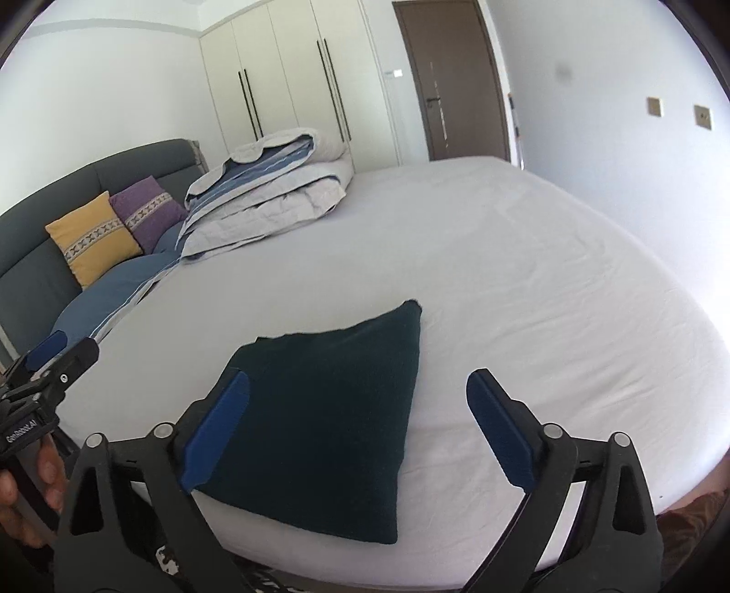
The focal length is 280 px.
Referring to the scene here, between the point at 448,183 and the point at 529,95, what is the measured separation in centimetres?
214.2

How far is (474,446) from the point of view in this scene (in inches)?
11.40

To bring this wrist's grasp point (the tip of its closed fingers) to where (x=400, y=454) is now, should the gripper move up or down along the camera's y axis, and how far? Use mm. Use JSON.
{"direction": "down", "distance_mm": 144}

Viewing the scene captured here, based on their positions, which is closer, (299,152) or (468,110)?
(299,152)

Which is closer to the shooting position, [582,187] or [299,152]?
[299,152]

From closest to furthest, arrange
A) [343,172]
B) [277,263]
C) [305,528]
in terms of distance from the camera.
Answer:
[305,528] → [277,263] → [343,172]

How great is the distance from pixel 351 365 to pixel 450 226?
0.537 metres

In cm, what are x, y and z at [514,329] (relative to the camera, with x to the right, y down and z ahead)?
(25.2, 4.4, 41.2)

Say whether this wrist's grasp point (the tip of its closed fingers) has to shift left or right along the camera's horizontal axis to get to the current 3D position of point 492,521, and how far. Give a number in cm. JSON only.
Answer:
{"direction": "right", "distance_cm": 14.0}

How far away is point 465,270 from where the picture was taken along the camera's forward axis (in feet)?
1.895

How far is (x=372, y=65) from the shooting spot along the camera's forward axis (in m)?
2.113

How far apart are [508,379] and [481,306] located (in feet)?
0.545

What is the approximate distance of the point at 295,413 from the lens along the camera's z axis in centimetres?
37.1

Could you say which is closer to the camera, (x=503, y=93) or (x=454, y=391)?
(x=454, y=391)

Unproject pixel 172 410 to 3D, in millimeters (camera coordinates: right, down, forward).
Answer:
(-361, 209, 429)

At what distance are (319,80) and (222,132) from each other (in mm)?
1269

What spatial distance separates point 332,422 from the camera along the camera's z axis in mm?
348

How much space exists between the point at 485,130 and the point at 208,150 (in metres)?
3.235

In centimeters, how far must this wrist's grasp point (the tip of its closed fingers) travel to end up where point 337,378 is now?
29.3

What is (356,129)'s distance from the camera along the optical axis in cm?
248.4

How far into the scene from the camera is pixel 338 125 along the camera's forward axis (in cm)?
247.7

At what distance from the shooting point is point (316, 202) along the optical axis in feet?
3.317

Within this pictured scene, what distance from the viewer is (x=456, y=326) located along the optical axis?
0.456 m

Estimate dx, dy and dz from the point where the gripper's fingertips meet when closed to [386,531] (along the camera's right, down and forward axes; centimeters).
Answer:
(2.6, 20.5, 9.6)

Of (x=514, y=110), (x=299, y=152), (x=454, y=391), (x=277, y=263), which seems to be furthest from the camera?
(x=514, y=110)

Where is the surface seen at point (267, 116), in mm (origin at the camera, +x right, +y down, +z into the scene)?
(-989, -1990, 2445)

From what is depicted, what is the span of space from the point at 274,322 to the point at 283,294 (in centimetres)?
10.6
